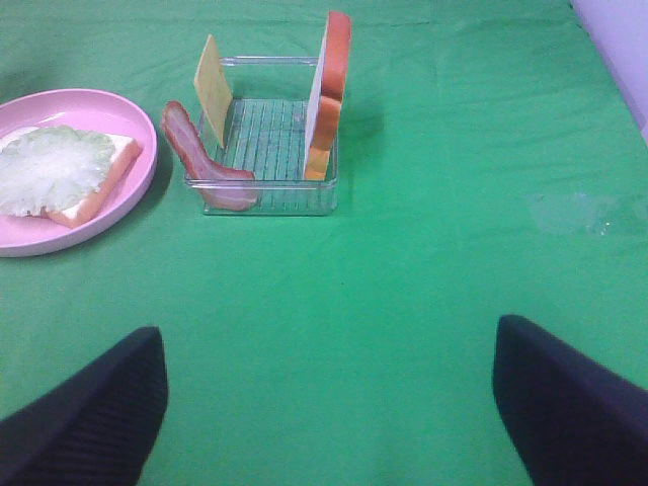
The side of the gripper that the tray at column 264, row 127 is on is the left.
The axial distance from the jaws to the bacon strip at column 180, row 132 is 32.7 cm.
The forward offset of the tray at column 264, row 127 from the gripper's fingertips along the gripper's pointing direction is 44.3 cm.
The lateral correction needed for the bacon strip at column 180, row 132 is to the left.
